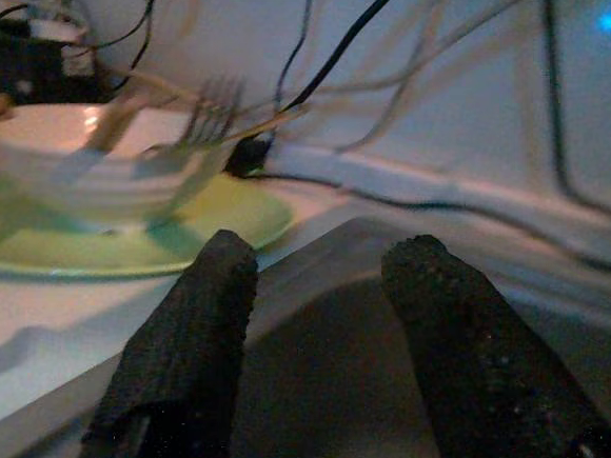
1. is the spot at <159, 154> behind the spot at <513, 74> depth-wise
No
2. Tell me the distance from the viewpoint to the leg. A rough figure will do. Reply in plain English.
I can't answer that: there isn't a leg in the photo.
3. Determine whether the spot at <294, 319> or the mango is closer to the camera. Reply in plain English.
I can't answer that: there isn't a mango in the photo.
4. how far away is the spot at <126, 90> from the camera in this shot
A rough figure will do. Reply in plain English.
The image puts the spot at <126, 90> at a depth of 54cm.
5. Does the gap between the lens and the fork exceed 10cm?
Yes
